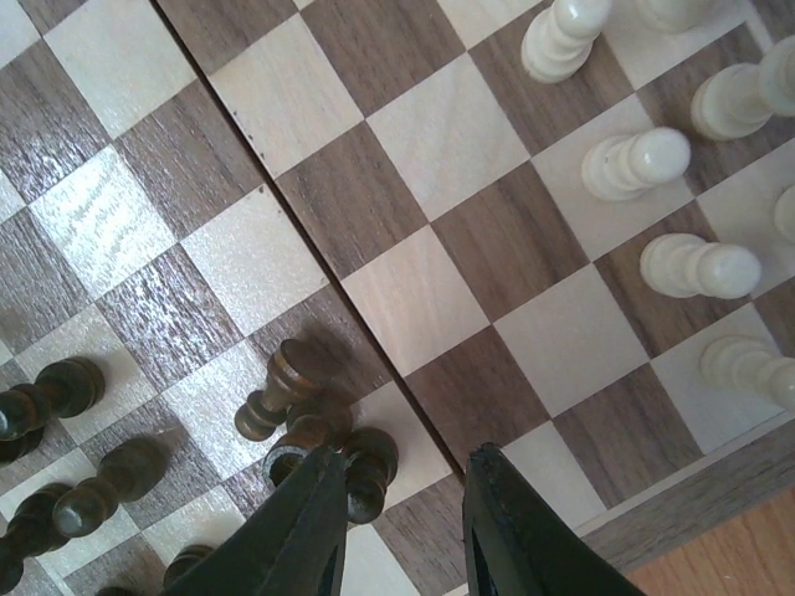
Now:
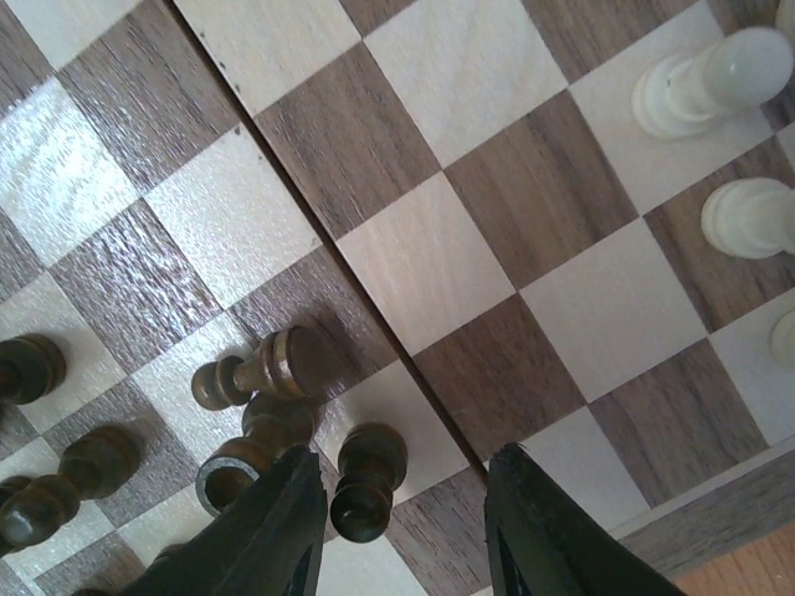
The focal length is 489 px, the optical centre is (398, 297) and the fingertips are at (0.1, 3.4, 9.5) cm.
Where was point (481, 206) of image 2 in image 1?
[461, 253]
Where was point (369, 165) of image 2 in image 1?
[369, 219]
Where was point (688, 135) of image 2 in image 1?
[627, 199]
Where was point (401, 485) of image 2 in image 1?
[393, 482]
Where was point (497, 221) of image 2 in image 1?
[474, 265]
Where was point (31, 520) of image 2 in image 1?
[81, 515]
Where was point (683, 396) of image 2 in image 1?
[631, 413]
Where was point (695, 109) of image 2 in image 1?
[626, 182]
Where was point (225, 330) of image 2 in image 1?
[245, 355]
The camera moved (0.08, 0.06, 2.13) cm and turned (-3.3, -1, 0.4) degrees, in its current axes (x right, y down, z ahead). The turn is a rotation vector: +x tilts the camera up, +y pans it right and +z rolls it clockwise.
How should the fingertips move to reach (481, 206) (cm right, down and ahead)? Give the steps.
Match in image 1: (461, 253)
Lens distortion: small
Corrected for the turn = (461, 253) rotated by (3.3, 1, -0.4) degrees = (470, 224)
Disparity in y = 224 - 206 = 18 px
Pixels from centre = 224 - 297 = -73 px
Depth = (focal length * move down - pixels from centre * move ahead) / disparity = (489 * 0.06 - (-73) * 2.13) / 18 = (29.34 - (-155.49)) / 18 = 184.83 / 18 = 10.3 cm
Right of the camera = (x - centre x) * depth / focal length = (481 - 398) * 10.3 / 489 = 1.7 cm
Down from the camera = (y - centre y) * depth / focal length = (206 - 297) * 10.3 / 489 = -1.9 cm
From the fingertips = (right, down, depth) - fingertips = (1.7, -1.9, 10.3) - (0.1, 3.4, 9.5) = (1.6, -5.3, 0.8) cm
Between the fingers? no
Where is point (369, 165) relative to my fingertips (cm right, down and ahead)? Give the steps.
Match in image 1: (369, 219)
Lens distortion: small
Corrected for the turn = (369, 219) rotated by (3.3, 1, -0.4) degrees = (377, 190)
Disparity in y = 190 - 165 = 25 px
Pixels from centre = 190 - 297 = -107 px
Depth = (focal length * move down - pixels from centre * move ahead) / disparity = (489 * 0.06 - (-107) * 2.13) / 25 = (29.34 - (-227.91)) / 25 = 257.25 / 25 = 10.3 cm
Right of the camera = (x - centre x) * depth / focal length = (369 - 398) * 10.3 / 489 = -0.6 cm
Down from the camera = (y - centre y) * depth / focal length = (165 - 297) * 10.3 / 489 = -2.8 cm
From the fingertips = (right, down, depth) - fingertips = (-0.6, -2.8, 10.3) - (0.1, 3.4, 9.5) = (-0.7, -6.2, 0.8) cm
Between the fingers? no
